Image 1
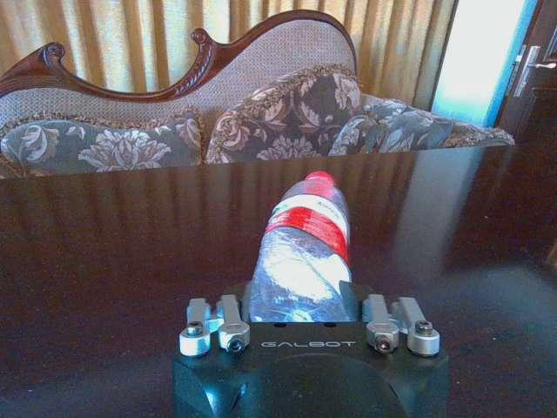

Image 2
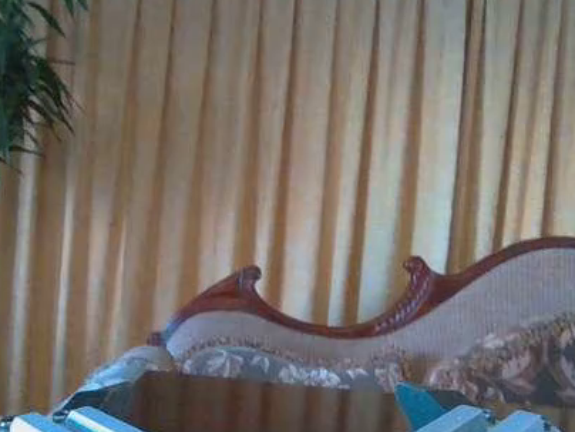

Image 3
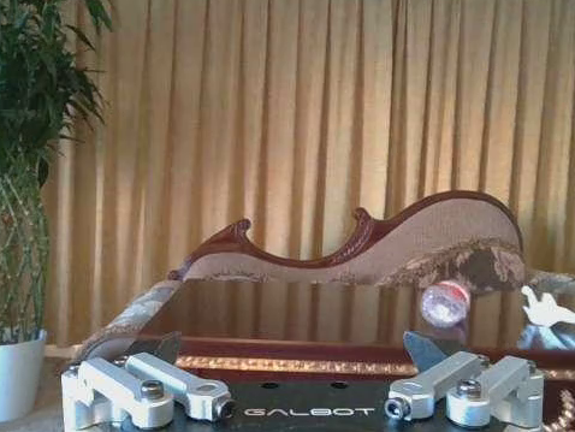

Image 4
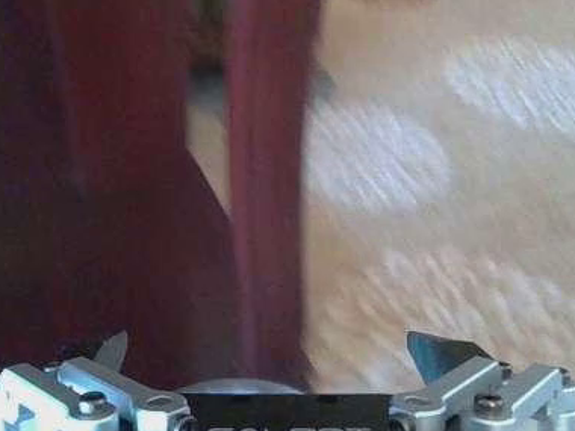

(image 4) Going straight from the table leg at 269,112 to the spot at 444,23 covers 4.3 feet.
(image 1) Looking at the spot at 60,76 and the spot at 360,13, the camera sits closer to the spot at 60,76.
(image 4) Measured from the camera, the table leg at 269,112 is 1.6 feet away.
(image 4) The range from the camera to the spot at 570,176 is 3.8 feet.
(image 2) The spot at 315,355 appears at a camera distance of 5.8 feet.
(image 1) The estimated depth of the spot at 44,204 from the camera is 1.2 feet.
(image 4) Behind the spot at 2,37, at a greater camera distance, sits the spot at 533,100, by 2.2 feet.
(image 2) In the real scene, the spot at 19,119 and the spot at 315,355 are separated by 4.3 feet, point to point.
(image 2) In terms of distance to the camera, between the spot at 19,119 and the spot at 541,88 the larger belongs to the spot at 541,88.
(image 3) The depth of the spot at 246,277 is 6.7 feet.
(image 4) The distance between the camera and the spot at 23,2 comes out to 2.2 feet.
